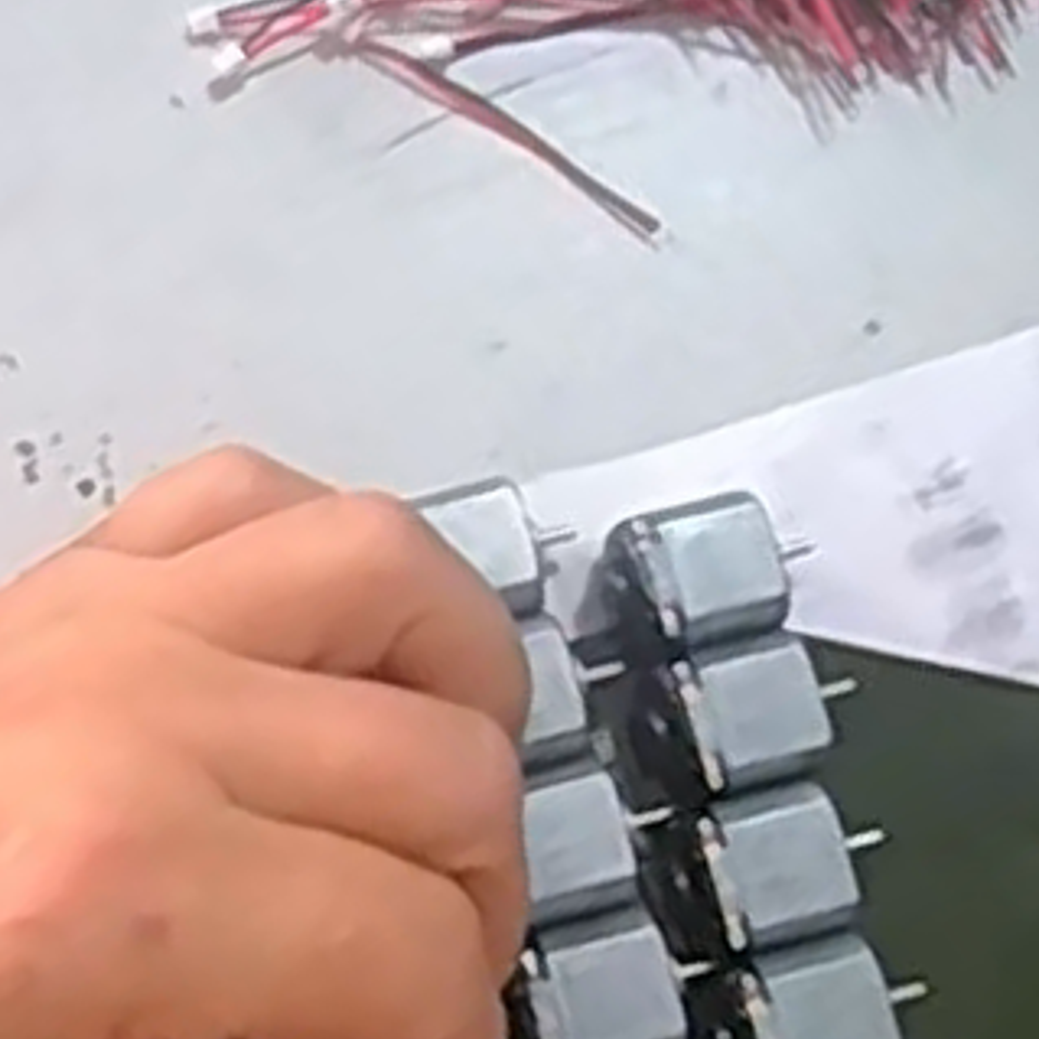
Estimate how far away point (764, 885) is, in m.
0.250
